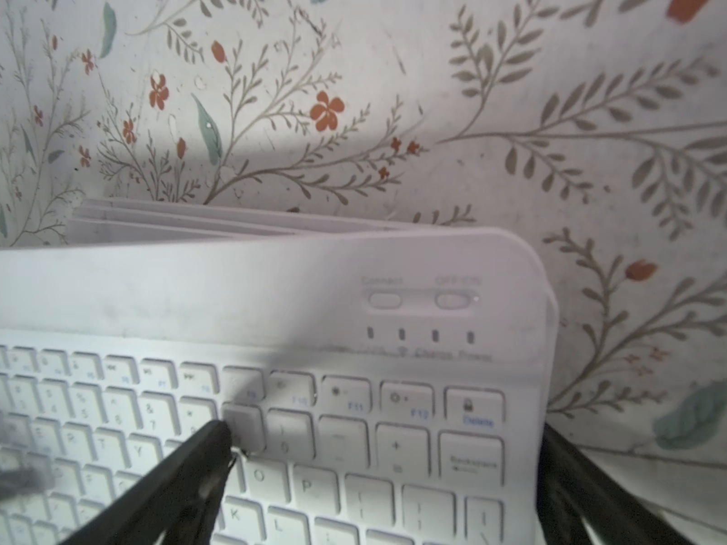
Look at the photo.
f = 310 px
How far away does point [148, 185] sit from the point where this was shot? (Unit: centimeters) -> 18.0
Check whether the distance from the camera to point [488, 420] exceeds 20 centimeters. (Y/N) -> N
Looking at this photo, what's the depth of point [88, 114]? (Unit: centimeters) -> 19.6
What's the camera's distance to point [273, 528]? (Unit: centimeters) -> 10.2
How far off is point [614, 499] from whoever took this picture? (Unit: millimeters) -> 63
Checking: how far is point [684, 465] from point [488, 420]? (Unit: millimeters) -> 63
